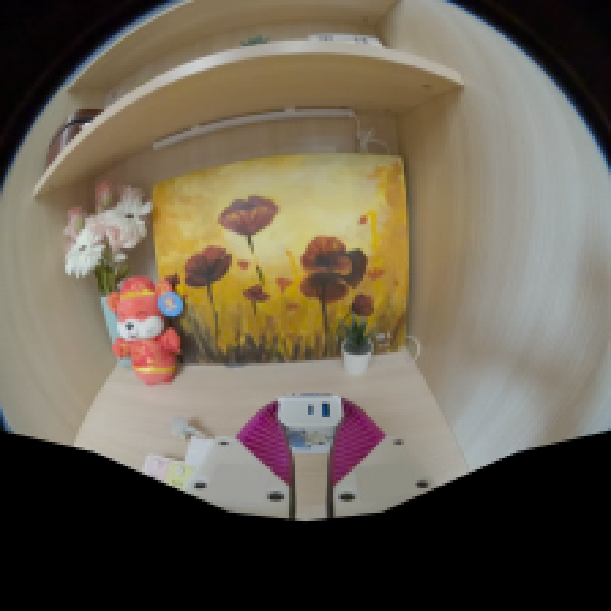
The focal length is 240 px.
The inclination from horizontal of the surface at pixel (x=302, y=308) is 79 deg.
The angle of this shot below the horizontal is 29 deg.
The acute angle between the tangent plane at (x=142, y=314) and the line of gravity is 30 deg.
